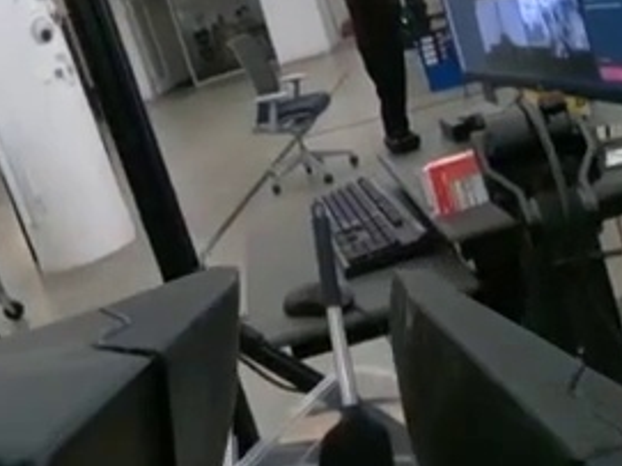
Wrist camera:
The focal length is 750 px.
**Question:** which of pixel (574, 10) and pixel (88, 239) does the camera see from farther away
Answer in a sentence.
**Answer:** It's pixel (88, 239).

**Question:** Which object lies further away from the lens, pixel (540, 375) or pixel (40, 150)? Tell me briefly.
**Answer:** Pixel (40, 150).

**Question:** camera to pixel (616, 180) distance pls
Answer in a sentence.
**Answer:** It's roughly 1.103 metres from the lens.

